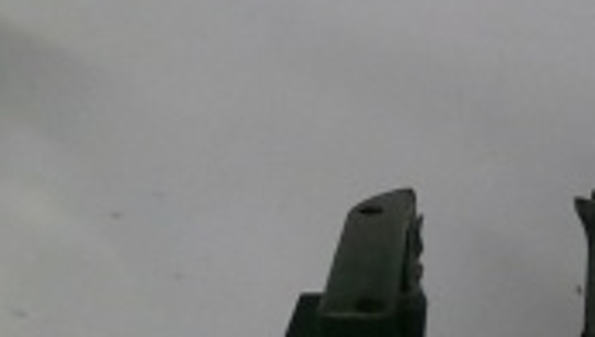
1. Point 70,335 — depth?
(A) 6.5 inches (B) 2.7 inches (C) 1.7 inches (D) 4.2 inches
A
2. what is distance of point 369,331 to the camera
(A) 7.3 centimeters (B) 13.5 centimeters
A
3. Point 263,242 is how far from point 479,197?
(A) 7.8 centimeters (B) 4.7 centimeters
B
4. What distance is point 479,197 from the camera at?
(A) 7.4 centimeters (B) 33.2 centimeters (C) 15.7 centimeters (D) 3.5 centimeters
C
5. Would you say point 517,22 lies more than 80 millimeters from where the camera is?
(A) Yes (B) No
A
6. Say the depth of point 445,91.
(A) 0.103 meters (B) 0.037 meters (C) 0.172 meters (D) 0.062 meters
C
